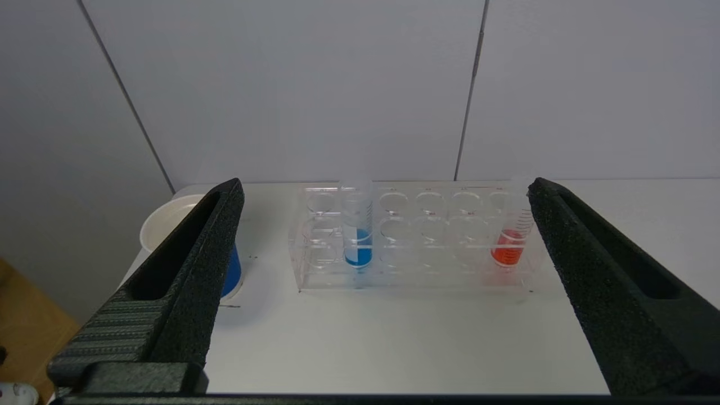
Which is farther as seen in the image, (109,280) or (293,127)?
(109,280)

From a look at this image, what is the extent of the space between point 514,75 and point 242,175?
1.216ft

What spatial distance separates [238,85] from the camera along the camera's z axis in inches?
16.49

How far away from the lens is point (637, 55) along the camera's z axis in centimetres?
38.9

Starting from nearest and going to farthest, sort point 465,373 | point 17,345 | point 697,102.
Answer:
point 465,373
point 697,102
point 17,345

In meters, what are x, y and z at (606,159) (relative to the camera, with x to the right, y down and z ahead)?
(0.337, -0.054, 0.485)

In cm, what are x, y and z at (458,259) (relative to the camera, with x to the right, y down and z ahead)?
(11.0, 6.4, 38.9)

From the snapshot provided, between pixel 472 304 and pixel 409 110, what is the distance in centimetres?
23.0

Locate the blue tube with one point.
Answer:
(359, 236)

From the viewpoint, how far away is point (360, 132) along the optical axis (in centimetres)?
45.7

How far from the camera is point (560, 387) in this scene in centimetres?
30.6

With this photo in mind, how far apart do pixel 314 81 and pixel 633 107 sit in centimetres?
38.0

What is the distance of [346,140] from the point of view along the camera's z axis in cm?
46.7

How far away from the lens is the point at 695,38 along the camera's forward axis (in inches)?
14.86

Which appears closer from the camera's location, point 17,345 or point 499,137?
point 499,137

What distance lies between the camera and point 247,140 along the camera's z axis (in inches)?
18.50

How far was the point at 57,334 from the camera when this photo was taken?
115.9cm

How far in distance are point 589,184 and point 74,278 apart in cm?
95.1
